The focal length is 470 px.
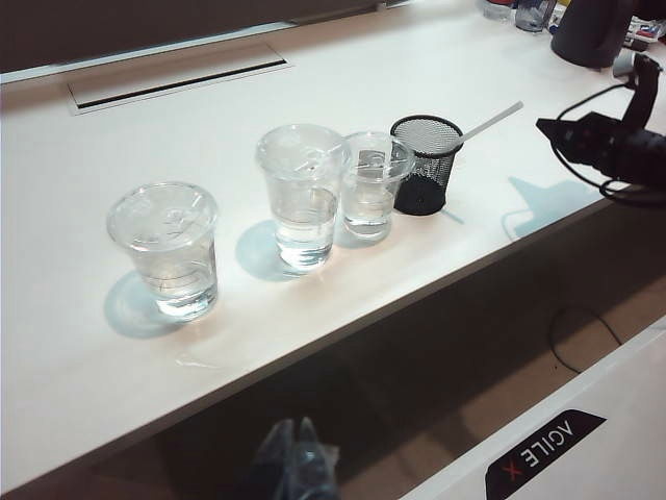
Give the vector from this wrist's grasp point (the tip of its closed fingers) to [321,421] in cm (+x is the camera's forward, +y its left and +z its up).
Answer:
(108.3, 4.3, -38.6)

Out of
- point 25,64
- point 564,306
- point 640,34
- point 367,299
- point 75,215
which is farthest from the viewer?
point 564,306

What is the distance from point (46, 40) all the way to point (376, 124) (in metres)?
0.575

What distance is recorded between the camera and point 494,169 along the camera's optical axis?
71.6 cm

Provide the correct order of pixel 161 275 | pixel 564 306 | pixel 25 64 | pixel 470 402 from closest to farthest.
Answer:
pixel 161 275, pixel 25 64, pixel 470 402, pixel 564 306

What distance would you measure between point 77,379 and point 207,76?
0.604m

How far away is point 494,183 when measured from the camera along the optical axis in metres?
0.691

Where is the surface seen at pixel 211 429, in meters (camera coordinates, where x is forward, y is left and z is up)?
(1.148, 0.315, -0.432)

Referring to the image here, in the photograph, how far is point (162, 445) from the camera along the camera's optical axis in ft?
3.667

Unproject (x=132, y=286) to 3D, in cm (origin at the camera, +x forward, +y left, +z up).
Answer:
(52.9, 23.3, -4.0)

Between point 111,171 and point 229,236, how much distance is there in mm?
219

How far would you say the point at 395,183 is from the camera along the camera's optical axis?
520mm

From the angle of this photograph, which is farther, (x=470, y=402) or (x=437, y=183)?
(x=470, y=402)

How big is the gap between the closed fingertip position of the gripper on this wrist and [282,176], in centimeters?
37.1

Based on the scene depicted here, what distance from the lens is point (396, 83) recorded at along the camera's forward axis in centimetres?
88.5

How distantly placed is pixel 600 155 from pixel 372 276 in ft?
0.973

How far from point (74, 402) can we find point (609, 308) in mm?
1493

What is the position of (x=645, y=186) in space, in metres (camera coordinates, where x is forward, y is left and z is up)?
(0.521, -0.334, 0.070)

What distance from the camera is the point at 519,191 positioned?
2.239 feet

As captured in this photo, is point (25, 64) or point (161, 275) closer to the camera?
point (161, 275)

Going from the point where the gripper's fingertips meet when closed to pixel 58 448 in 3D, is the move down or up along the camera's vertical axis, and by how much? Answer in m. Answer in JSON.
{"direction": "down", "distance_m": 0.131}

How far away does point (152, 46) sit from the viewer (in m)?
0.904

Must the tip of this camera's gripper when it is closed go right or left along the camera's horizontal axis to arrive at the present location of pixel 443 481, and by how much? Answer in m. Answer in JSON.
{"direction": "right", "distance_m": 0.093}

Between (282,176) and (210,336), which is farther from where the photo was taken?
(210,336)

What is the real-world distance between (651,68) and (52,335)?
69.4 cm

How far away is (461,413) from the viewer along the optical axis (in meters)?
1.216

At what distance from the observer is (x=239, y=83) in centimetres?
85.5
